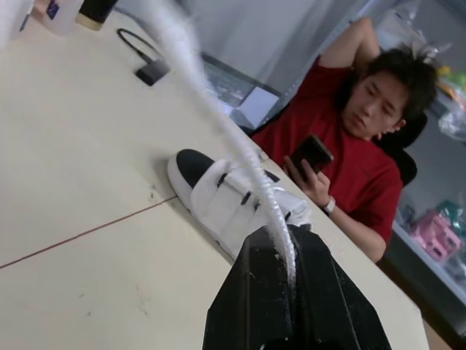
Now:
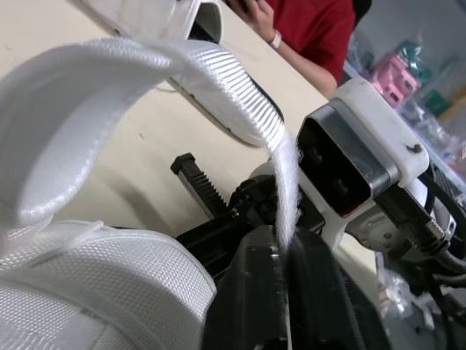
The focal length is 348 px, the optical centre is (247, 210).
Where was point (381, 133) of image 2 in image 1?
out of view
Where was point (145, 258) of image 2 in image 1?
out of view
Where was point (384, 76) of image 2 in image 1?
[427, 232]
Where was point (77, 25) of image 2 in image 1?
[186, 237]
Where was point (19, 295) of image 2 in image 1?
out of view
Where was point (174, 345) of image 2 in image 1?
out of view
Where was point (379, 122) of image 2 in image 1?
out of view
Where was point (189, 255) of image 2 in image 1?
out of view
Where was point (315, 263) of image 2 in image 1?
on the gripper
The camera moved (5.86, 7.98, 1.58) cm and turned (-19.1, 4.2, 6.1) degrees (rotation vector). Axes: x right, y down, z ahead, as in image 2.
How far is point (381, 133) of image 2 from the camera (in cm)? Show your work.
Match in image 1: out of view, so can't triangulate
Estimated depth ≈ 12.5 cm
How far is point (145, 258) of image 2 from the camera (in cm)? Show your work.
Match in image 1: out of view, so can't triangulate
Estimated depth ≈ 11.1 cm
